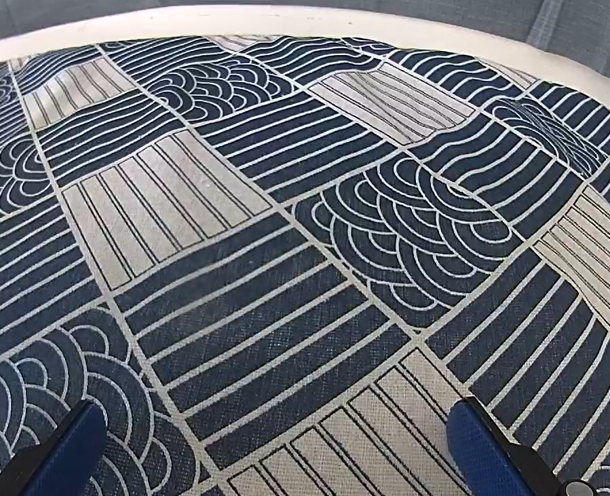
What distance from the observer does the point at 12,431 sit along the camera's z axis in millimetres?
99

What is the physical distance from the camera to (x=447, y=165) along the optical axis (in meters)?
0.191

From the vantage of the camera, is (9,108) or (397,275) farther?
(9,108)

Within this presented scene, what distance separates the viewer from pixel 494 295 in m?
0.143

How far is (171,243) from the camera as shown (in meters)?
0.152

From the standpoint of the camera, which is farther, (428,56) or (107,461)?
(428,56)

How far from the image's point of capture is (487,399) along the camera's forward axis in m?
0.116

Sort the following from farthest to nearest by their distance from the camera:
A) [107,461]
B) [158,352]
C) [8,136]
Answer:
[8,136] → [158,352] → [107,461]

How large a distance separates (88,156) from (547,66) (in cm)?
36.4

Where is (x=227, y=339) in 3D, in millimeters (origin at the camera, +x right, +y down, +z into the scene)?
(-24, 28, 127)

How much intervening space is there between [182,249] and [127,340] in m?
0.041

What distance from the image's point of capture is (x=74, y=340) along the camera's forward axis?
0.403ft

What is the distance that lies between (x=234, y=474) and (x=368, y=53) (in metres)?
0.268

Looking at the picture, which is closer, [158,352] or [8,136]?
[158,352]

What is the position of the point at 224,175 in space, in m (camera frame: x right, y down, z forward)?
(-0.035, -0.032, 0.179)

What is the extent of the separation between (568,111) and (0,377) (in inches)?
14.15

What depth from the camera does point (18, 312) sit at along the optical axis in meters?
0.128

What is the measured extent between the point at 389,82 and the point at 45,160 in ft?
0.672

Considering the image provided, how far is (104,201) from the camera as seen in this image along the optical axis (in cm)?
16.8

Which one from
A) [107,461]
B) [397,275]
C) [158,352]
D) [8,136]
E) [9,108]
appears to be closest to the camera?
[107,461]

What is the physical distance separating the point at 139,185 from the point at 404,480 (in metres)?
0.155

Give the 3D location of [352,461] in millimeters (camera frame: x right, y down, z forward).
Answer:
(14, 58, 103)

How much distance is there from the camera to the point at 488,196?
0.587 ft
